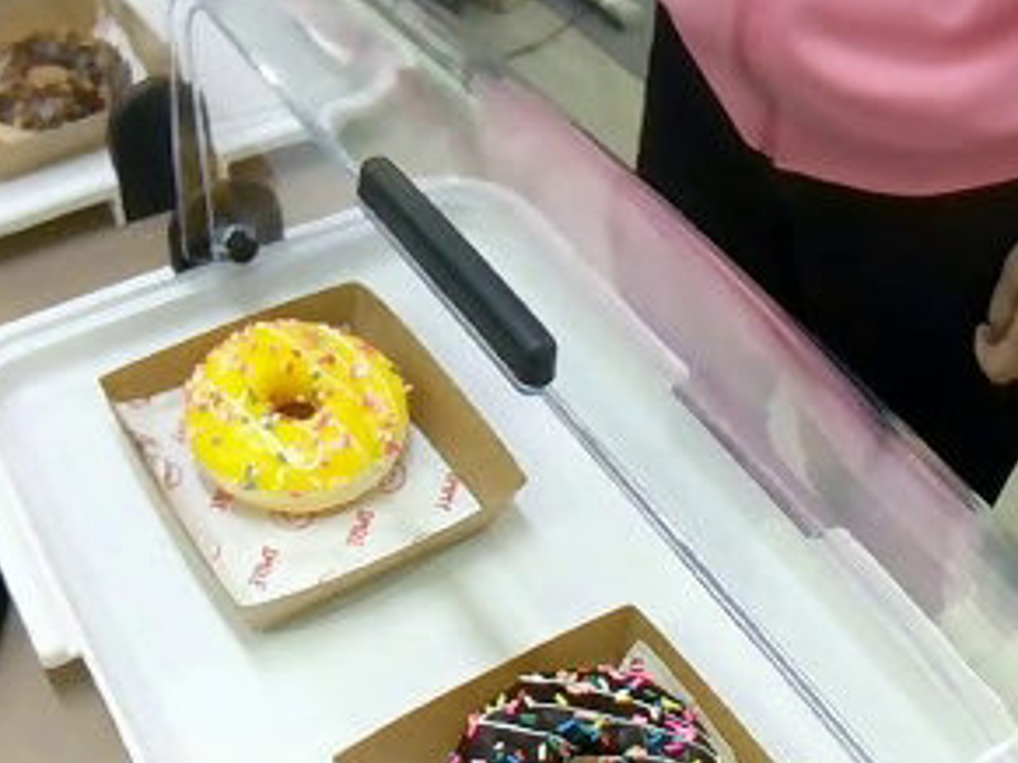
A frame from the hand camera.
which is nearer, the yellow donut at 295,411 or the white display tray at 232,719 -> Looks like the white display tray.
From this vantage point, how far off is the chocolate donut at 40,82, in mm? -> Depth: 689 millimeters.
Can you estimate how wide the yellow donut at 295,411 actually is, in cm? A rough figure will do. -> Best guess: 9 centimeters.
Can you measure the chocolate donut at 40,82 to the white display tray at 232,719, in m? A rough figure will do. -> 0.42 meters
